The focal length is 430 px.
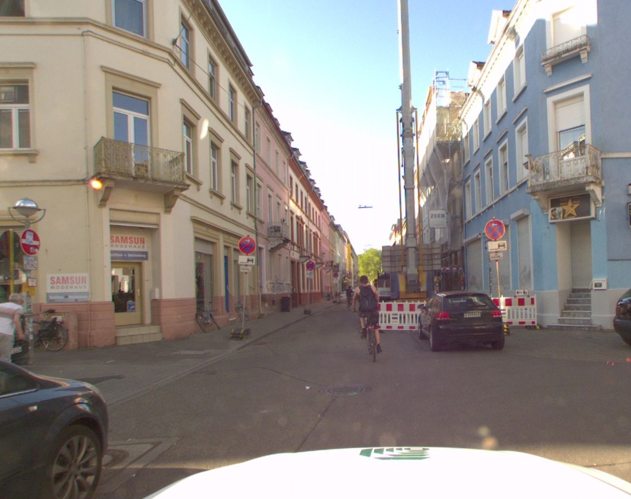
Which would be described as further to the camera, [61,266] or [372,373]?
[61,266]

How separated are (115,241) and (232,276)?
6425 millimetres

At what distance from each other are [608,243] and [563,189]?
6.75ft

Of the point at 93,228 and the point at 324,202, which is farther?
the point at 324,202

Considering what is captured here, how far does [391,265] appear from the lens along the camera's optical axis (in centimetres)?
2308

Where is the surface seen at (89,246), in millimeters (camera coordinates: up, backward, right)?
(17, -13360, -6194)

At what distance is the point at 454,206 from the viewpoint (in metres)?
28.2

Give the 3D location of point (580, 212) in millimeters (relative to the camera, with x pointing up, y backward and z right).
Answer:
(1136, -11912, 8017)

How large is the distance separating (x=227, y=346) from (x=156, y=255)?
153 inches

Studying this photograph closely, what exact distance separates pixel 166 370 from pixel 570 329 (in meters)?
11.0

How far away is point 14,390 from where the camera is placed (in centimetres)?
275

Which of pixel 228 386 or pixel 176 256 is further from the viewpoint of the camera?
pixel 176 256

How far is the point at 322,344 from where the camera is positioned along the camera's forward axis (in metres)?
12.2

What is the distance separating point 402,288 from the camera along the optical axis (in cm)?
2120

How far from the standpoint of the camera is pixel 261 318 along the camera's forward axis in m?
22.6

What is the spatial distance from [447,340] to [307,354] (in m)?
3.36

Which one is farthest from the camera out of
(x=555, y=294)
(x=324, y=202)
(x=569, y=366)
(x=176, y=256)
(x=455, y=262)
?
(x=324, y=202)

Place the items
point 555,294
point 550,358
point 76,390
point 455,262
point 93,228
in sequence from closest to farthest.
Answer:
point 76,390, point 550,358, point 555,294, point 93,228, point 455,262

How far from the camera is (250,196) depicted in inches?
958

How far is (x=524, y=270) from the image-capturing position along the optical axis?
14.6m

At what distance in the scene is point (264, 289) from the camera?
25949 millimetres

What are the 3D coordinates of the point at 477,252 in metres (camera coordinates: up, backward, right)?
(-0.13, -21.50, 8.59)

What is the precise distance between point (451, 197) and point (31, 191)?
23030 mm
